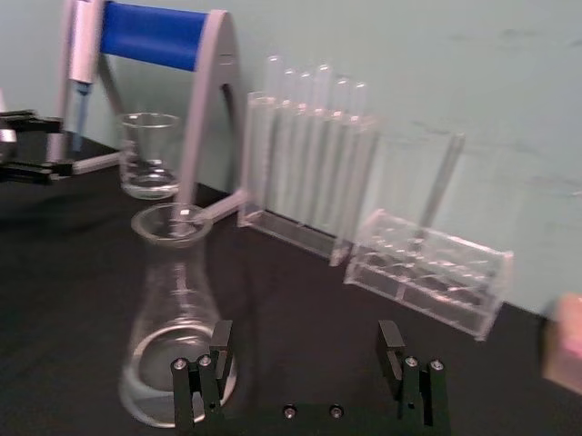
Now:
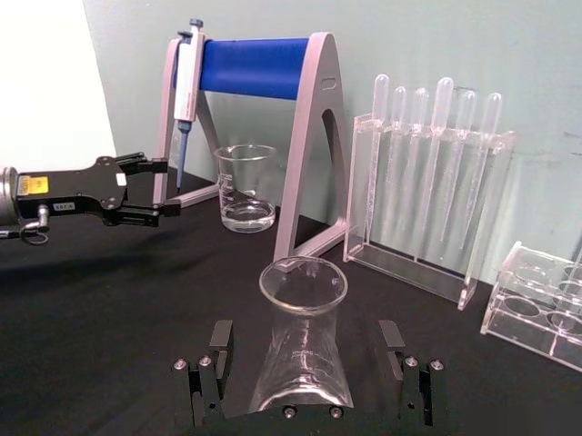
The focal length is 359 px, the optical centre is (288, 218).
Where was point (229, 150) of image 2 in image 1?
[133, 117]
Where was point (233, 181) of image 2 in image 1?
[137, 148]
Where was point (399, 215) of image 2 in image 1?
[291, 186]
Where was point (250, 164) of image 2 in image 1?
[154, 133]
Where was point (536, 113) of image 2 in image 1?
[395, 103]
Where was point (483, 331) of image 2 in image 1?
[347, 282]
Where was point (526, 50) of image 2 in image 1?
[388, 49]
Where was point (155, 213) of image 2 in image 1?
[45, 170]
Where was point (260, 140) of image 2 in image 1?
[166, 110]
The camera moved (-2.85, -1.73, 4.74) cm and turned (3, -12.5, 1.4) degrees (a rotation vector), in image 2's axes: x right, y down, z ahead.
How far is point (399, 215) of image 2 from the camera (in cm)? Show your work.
Same point in image 1: (291, 186)
Lens distortion: small
Without the rotation = (291, 186) rotated by (-3, 12.5, -1.4) degrees = (370, 203)
Shift in x = 370 - 399 = -29 px
Pixels from centre = 370 - 288 = 82 px
Depth = (focal length * move right - pixels from centre * move ahead) / shift = (359 * (-2.85) - 82 * 4.74) / (-29) = (-1023.15 - 388.68) / (-29) = -1411.83 / (-29) = 48.7 cm
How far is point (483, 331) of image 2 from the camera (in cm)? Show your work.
Same point in image 1: (347, 282)
Lens distortion: small
Without the rotation = (347, 282) rotated by (-3, 12.5, -1.4) degrees = (435, 304)
Shift in x = 435 - 483 = -48 px
Pixels from centre = 435 - 288 = 147 px
Depth = (focal length * move right - pixels from centre * move ahead) / shift = (359 * (-2.85) - 147 * 4.74) / (-48) = (-1023.15 - 696.78) / (-48) = -1719.93 / (-48) = 35.8 cm
